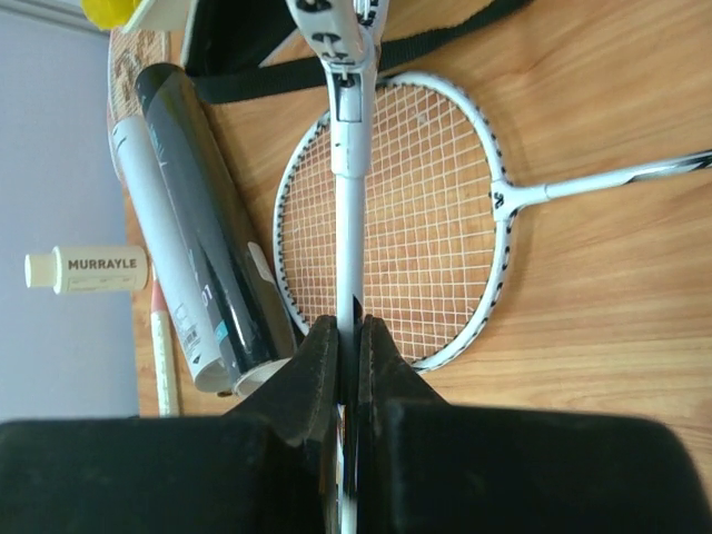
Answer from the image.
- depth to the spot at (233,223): 0.435 metres
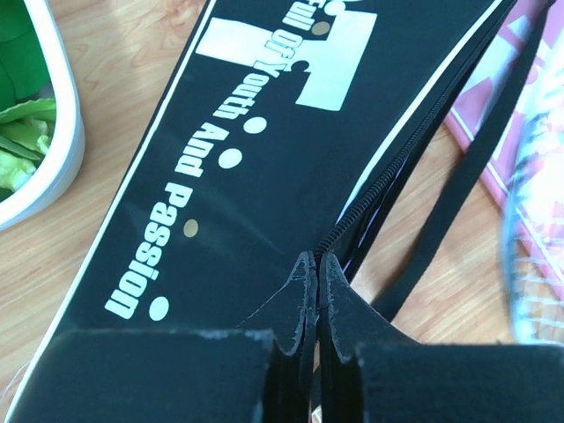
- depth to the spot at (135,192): 0.255 metres
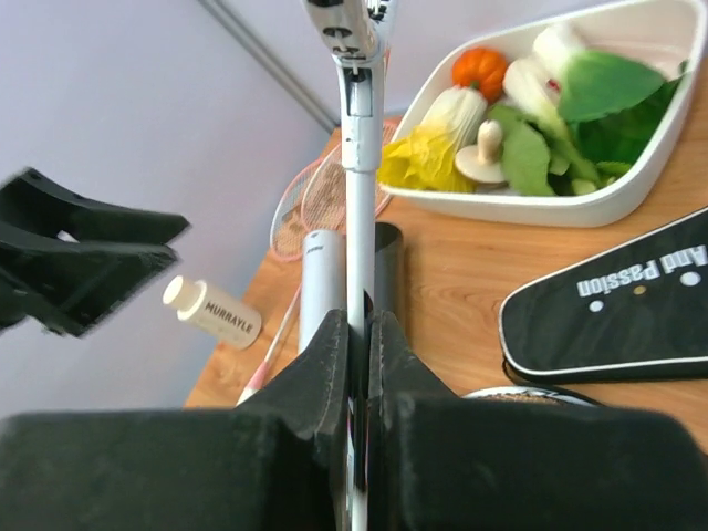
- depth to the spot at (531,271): 0.519 metres
